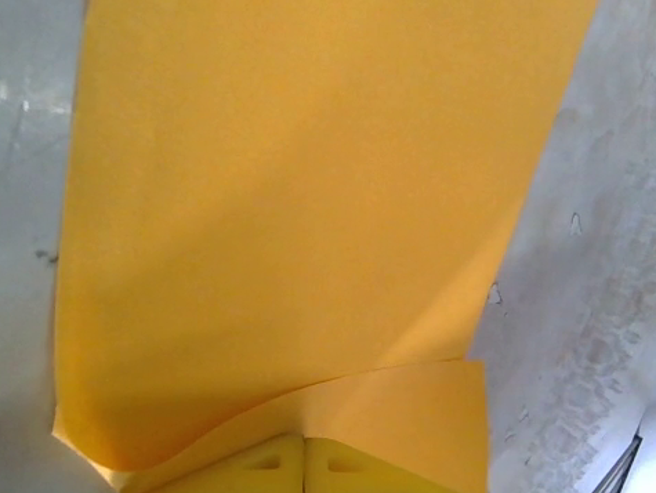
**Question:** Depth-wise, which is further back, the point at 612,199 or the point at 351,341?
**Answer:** point at 612,199

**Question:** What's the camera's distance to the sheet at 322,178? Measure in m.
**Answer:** 0.08

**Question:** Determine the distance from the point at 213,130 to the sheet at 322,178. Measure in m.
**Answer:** 0.02

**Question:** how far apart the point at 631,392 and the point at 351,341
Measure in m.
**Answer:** 0.41

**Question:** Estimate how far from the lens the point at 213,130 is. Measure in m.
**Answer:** 0.06

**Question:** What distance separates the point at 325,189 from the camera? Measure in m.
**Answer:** 0.08

